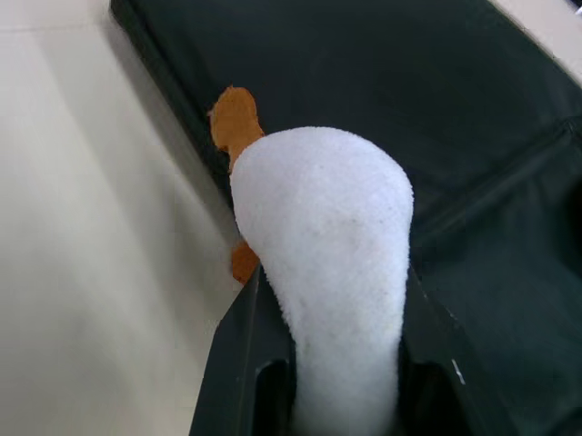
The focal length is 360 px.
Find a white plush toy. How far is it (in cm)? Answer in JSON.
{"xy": [322, 199], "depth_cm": 6.2}
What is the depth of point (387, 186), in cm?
6.5
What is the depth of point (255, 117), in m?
0.111
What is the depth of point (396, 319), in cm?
5.7
